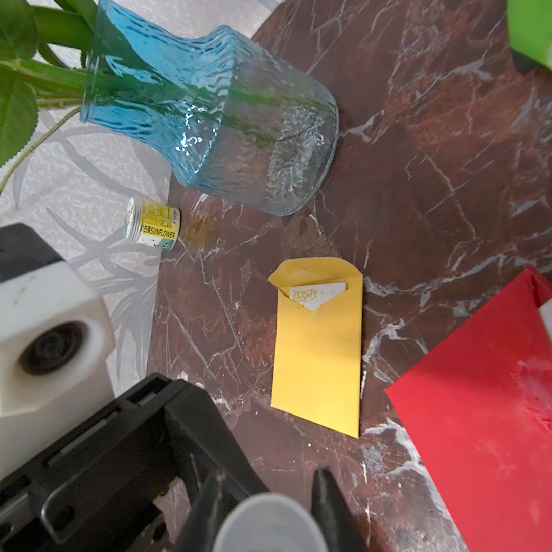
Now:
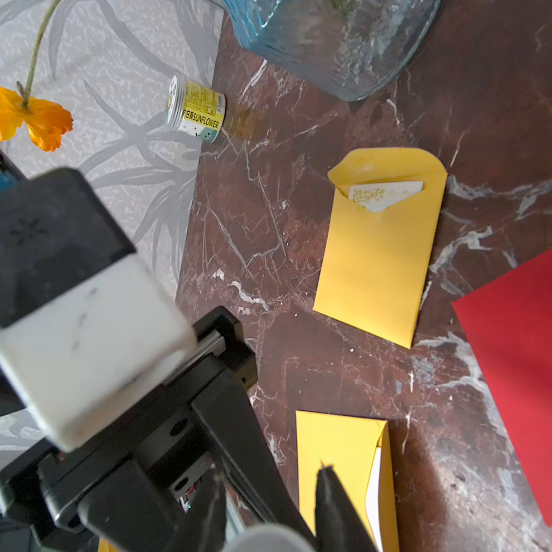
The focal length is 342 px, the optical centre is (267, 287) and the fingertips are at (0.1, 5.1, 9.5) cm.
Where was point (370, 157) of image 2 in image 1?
[301, 265]
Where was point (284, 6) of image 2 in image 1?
[210, 158]
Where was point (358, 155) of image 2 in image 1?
[290, 264]
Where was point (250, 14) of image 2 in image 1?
[184, 164]
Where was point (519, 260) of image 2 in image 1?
[428, 347]
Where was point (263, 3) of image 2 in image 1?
[194, 156]
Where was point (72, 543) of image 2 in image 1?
out of view
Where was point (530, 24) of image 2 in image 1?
[400, 161]
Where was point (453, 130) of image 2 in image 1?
[361, 239]
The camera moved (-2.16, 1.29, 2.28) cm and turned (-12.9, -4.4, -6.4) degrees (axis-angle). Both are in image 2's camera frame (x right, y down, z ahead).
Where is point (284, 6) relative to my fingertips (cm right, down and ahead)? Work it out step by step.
Match in image 1: (210, 158)
Lens distortion: small, but non-square pixels can throw off triangulation
Depth ~ 22.0 cm
Right of the camera ~ 1.1 cm
Down from the camera ~ -16.9 cm
From the fingertips = (right, down, depth) - fingertips = (1.1, -16.9, 22.0) - (0.1, 5.1, 9.5) = (1.0, -22.0, 12.5) cm
Between the fingers? no
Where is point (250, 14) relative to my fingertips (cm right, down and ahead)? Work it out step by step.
Match in image 1: (184, 164)
Lens distortion: small, but non-square pixels can throw off triangulation
Depth ~ 23.3 cm
Right of the camera ~ -1.1 cm
Down from the camera ~ -17.4 cm
From the fingertips = (right, down, depth) - fingertips = (-1.1, -17.4, 23.3) - (0.1, 5.1, 9.5) = (-1.2, -22.5, 13.8) cm
Between the fingers? no
